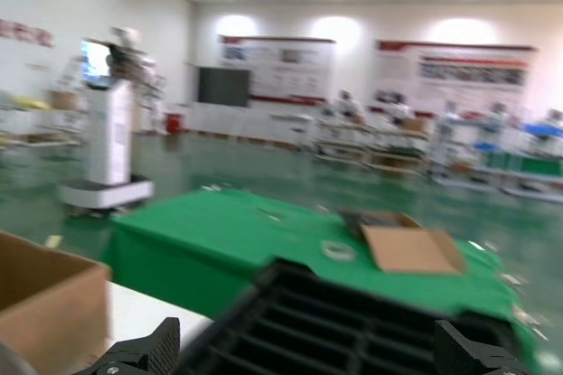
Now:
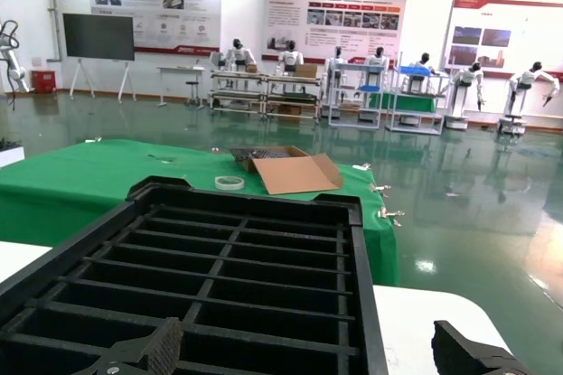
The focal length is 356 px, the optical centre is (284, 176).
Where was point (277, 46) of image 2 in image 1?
[385, 98]
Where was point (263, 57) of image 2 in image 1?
[369, 108]
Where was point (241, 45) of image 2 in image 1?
[349, 97]
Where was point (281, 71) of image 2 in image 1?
[388, 124]
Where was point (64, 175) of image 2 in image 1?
[186, 224]
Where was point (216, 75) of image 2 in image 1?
[322, 124]
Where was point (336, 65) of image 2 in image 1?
[448, 120]
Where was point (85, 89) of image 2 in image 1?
[205, 131]
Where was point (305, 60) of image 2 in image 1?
[414, 113]
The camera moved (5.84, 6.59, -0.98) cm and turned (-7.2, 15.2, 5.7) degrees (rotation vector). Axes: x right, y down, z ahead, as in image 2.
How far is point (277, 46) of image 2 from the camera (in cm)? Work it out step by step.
Same point in image 1: (385, 98)
Lens distortion: small
Without the rotation = (385, 98) rotated by (7.2, -15.2, -5.7) degrees = (279, 48)
Shift in x = 279 - 277 = 2 px, too small to triangulate
Depth by eye ~ 664.1 cm
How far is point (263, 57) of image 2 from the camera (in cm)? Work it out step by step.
Same point in image 1: (369, 108)
Lens distortion: small
Without the rotation = (369, 108) rotated by (7.2, -15.2, -5.7) degrees = (265, 59)
Shift in x = 265 - 263 = 2 px, too small to triangulate
Depth by eye ~ 671.3 cm
